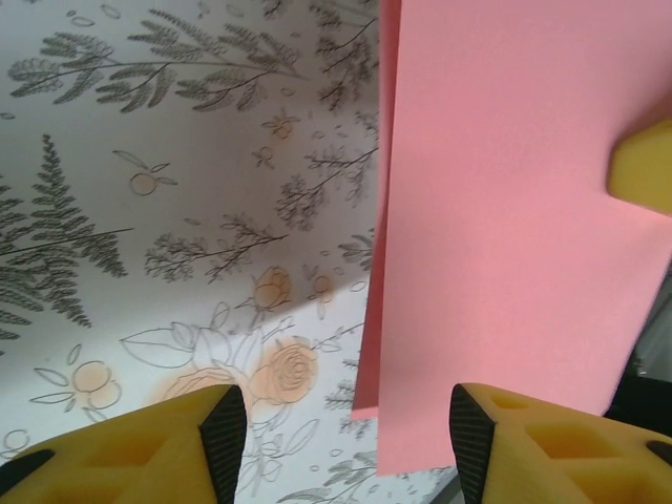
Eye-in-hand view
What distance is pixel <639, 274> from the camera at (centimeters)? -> That's 12.5 centimeters.
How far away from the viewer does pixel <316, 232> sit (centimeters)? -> It's 19.1 centimeters away.
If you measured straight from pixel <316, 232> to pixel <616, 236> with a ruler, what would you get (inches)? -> I get 4.6 inches.
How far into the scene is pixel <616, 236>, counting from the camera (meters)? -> Close to 0.119 meters.
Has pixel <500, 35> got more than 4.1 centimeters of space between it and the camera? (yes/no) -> Yes.
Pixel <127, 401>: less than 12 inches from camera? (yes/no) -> Yes.
